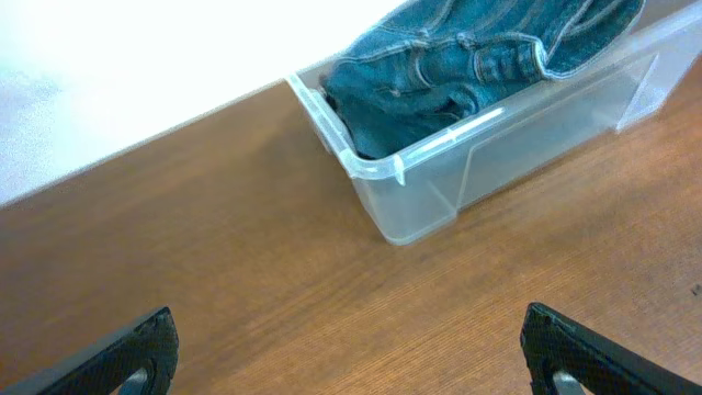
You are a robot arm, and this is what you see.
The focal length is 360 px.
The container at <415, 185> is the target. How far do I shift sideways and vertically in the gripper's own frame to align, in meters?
Move the gripper 0.050 m right and 0.042 m down.
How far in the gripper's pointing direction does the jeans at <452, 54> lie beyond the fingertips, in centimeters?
I'd say 20.2 cm.
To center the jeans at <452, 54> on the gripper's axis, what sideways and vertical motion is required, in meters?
The in-plane displacement from the gripper axis to the jeans at <452, 54> amounts to 0.072 m right and 0.053 m up.
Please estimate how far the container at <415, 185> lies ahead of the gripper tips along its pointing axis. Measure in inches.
Still 7.3 in.
